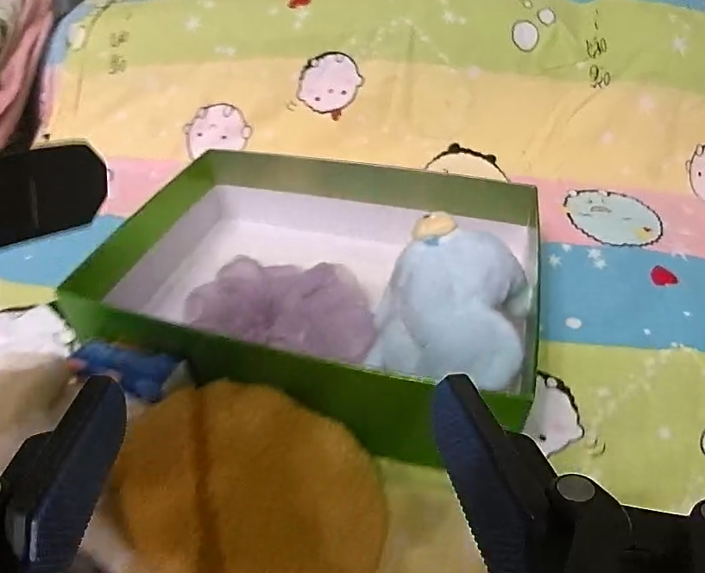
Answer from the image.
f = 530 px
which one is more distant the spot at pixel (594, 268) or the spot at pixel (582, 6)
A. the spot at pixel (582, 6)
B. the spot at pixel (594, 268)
A. the spot at pixel (582, 6)
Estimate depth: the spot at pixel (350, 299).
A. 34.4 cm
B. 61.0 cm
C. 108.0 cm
A. 34.4 cm
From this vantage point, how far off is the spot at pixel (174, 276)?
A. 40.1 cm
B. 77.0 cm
A. 40.1 cm
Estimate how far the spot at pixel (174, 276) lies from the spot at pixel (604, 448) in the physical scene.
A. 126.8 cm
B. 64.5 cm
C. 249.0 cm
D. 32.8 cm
D. 32.8 cm
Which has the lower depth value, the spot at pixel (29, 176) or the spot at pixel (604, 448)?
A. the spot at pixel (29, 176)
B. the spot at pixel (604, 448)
A. the spot at pixel (29, 176)
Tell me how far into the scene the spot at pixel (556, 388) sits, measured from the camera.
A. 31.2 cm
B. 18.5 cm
A. 31.2 cm
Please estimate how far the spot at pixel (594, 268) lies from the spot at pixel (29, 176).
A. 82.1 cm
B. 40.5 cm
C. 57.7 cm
B. 40.5 cm
